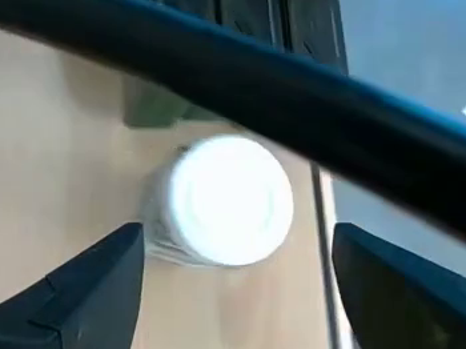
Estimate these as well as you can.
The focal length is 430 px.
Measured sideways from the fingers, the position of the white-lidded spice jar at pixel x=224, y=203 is 0.3 cm to the left.
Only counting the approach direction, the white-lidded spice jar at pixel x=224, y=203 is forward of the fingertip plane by 3.5 cm.
